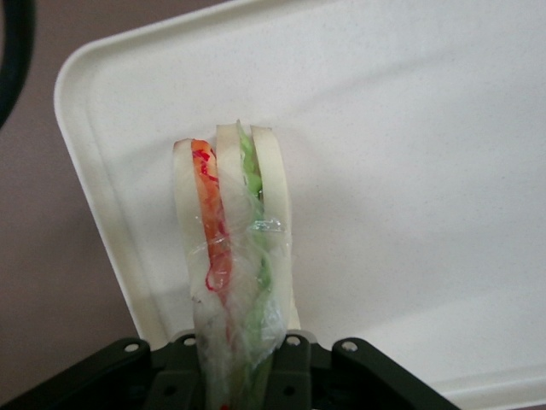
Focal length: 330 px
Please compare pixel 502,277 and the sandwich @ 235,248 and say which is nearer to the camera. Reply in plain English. The sandwich @ 235,248 is closest.
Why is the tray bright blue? The tray isn't blue; it is white or off-white.
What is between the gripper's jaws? A sandwich in clear wrap.
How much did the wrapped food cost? Can't tell from the photo.
